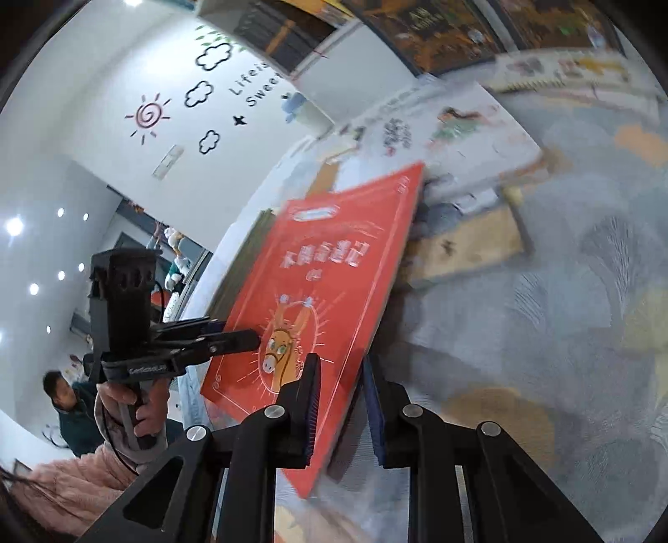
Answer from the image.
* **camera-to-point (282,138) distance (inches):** 61.4
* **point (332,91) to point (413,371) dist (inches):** 26.5
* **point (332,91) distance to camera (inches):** 19.7
